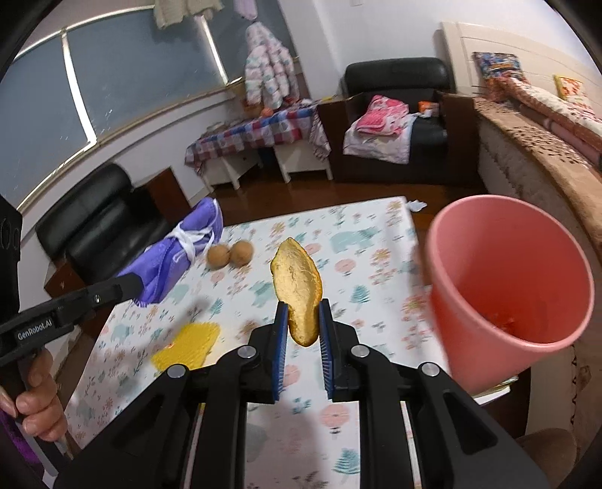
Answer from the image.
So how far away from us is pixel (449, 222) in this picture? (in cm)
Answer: 23.6 centimeters
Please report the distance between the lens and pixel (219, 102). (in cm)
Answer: 197.2 centimeters
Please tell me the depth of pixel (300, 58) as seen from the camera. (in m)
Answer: 1.449 meters
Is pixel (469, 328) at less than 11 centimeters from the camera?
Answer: nope
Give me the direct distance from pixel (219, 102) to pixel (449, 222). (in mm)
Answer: 2521 millimeters
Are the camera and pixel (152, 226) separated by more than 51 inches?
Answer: nope
